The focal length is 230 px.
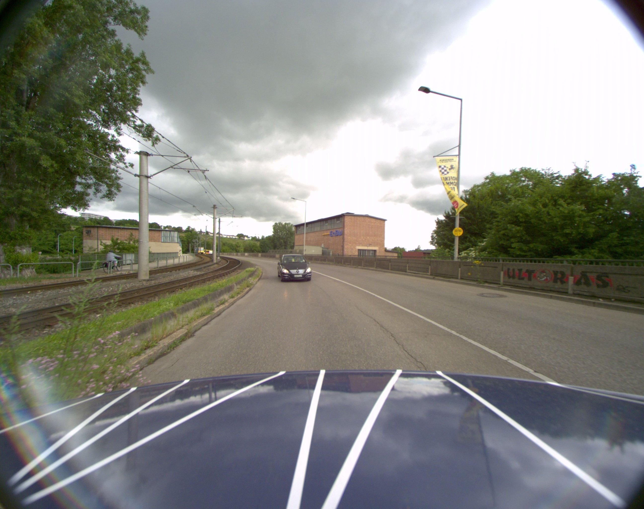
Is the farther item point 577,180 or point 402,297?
point 577,180

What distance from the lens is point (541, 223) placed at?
40.9ft

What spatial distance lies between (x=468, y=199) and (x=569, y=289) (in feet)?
60.4

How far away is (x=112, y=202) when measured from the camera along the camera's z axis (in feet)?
54.4

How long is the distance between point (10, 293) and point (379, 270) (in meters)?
19.0

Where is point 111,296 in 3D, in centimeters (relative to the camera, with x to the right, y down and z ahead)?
(-811, 153, 865)

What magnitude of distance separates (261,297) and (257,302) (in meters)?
1.00

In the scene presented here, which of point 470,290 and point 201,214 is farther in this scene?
point 201,214

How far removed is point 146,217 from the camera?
11594 millimetres

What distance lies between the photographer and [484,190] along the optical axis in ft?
75.9

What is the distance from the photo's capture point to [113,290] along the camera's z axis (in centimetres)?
948

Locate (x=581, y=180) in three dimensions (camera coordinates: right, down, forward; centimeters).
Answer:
(1440, -428, 1263)

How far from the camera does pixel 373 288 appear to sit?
10.6m

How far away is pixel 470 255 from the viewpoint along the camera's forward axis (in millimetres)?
16563

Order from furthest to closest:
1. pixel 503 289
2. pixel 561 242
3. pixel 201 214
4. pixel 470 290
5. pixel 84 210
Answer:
1. pixel 201 214
2. pixel 84 210
3. pixel 561 242
4. pixel 470 290
5. pixel 503 289

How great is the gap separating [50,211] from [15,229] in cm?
190

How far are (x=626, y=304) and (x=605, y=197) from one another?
993 centimetres

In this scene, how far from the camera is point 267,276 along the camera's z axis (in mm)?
17131

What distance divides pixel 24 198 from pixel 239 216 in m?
16.7

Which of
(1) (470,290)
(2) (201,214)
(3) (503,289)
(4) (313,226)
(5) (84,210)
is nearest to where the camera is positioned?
(3) (503,289)

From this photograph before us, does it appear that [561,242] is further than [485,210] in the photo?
No

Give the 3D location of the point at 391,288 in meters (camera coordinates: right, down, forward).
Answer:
(3.19, 1.46, 10.51)

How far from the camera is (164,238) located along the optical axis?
145 ft
